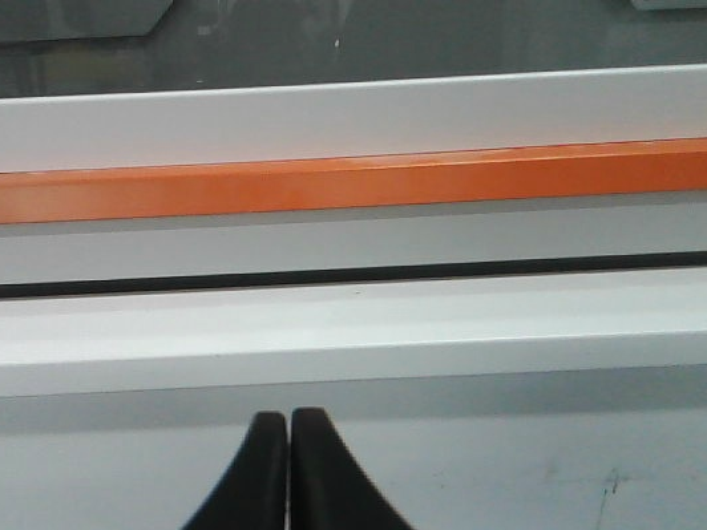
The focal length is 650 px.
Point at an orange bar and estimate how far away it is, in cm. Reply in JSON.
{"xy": [670, 165], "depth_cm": 32.2}
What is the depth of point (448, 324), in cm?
32.5
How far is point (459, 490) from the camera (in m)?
0.362
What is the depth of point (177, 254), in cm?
35.6
